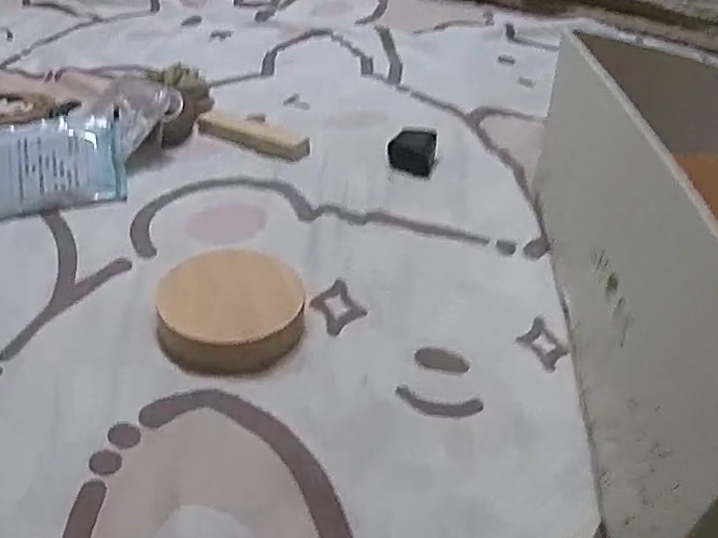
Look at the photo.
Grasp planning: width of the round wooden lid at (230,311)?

Best guess: 6.4cm.

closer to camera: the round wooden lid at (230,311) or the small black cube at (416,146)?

the round wooden lid

